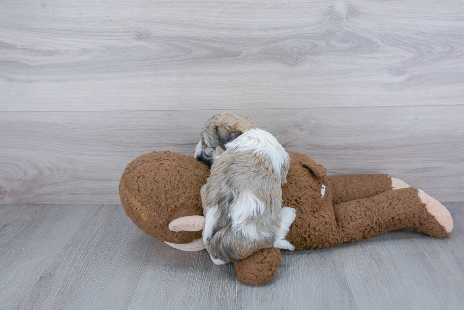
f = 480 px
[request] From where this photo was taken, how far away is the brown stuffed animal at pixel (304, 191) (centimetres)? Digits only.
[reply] 81.5
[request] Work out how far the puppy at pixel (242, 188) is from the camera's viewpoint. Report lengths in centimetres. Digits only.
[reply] 73.3
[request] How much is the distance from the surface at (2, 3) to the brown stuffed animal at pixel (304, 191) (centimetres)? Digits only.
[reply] 67.0
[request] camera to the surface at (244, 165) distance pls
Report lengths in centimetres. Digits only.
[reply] 74.5
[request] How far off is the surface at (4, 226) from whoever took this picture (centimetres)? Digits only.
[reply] 95.4
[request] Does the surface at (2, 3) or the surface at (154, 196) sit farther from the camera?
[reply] surface at (2, 3)
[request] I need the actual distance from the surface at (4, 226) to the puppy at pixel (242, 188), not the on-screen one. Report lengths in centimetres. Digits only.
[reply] 52.8
